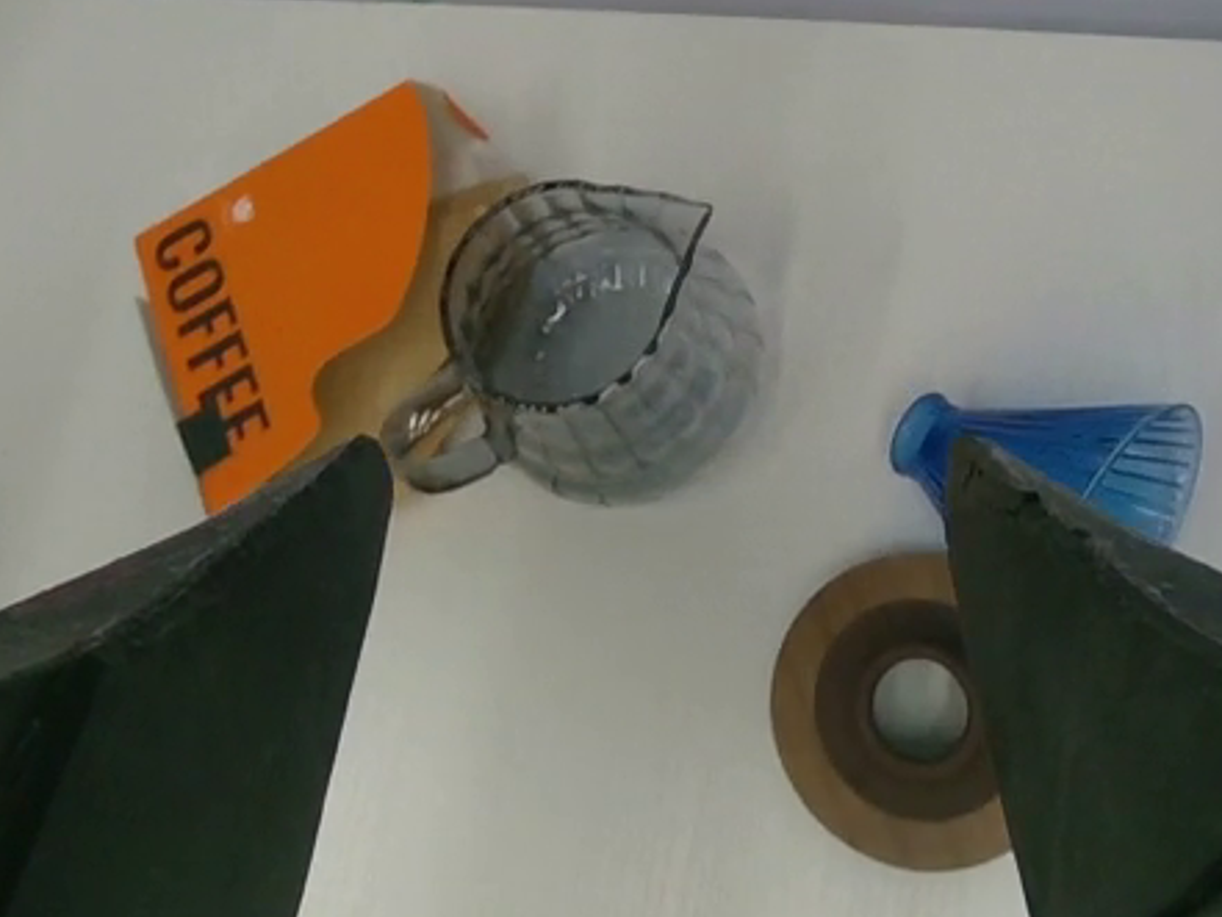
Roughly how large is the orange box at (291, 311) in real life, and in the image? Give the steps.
True size ≈ 15.4 cm
Endpoints: (167, 383), (520, 181)
Size in pixels = √((520 - 167)² + (383 - 181)²) = 407 px
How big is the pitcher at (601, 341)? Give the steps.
True size ≈ 11.3 cm
Endpoints: (444, 333), (759, 350)
Size in pixels = √((759 - 444)² + (350 - 333)²) = 315 px
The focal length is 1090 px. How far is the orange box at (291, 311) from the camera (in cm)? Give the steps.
Distance = focal length · true size / size in pixels = 1090 · 15.4 / 407 = 41.2 cm
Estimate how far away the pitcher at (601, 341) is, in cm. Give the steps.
Distance = focal length · true size / size in pixels = 1090 · 11.3 / 315 = 39.1 cm
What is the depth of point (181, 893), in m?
0.09
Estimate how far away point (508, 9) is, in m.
0.49
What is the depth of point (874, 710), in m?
0.36
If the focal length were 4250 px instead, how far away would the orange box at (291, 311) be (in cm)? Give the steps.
Distance = focal length · true size / size in pixels = 4250 · 15.4 / 407 = 160.8 cm
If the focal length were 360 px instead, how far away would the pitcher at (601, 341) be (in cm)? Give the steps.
Distance = focal length · true size / size in pixels = 360 · 11.3 / 315 = 12.9 cm
